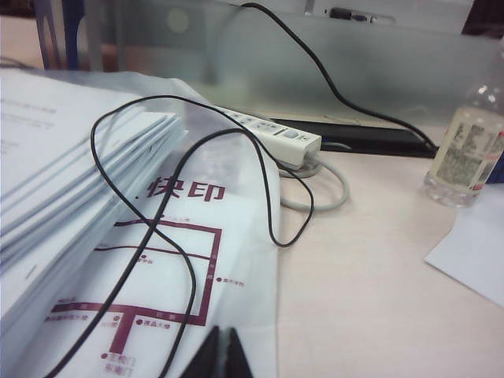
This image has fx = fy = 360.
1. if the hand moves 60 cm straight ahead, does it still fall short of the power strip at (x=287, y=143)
Nope
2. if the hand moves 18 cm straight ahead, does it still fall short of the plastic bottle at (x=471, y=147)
Yep
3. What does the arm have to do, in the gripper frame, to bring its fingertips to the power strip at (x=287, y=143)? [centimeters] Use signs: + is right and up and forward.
[4.2, -8.4, 34.7]
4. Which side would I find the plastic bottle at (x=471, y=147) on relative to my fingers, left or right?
right
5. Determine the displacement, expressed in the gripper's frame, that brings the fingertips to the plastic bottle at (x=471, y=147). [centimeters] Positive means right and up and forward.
[24.2, -7.3, 31.0]
